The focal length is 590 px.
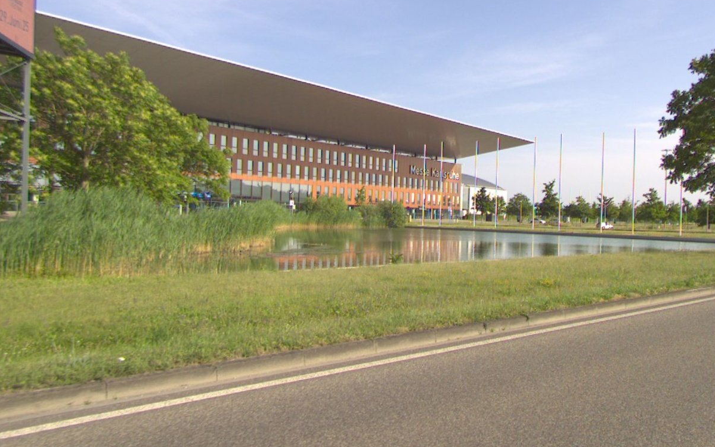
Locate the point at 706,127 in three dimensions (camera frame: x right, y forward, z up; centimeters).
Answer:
(1938, 3229, 511)

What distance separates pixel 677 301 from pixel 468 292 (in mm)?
4492

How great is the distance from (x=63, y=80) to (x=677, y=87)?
124ft

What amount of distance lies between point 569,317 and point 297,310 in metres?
4.78

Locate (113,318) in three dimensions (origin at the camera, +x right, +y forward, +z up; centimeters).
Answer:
(-398, 978, -149)

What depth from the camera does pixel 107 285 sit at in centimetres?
1342

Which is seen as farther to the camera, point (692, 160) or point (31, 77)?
point (692, 160)

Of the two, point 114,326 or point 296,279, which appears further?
point 296,279

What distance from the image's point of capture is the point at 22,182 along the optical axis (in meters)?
32.7

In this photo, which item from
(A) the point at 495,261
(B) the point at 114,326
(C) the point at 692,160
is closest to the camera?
(B) the point at 114,326

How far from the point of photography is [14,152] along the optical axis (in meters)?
30.7

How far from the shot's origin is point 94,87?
38.9 m

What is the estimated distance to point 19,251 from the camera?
1408 centimetres

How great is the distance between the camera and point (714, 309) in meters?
10.1

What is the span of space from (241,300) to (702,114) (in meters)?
29.2

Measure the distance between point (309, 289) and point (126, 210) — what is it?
32.2 ft

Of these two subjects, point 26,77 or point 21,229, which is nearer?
point 21,229

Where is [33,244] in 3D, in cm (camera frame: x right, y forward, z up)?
(-768, 1427, -47)

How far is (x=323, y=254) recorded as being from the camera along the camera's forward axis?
2725 cm

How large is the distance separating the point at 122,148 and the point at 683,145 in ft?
106

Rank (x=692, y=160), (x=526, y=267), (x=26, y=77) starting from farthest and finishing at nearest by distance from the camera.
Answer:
1. (x=692, y=160)
2. (x=26, y=77)
3. (x=526, y=267)

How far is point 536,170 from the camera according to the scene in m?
77.7

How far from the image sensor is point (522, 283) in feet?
50.5
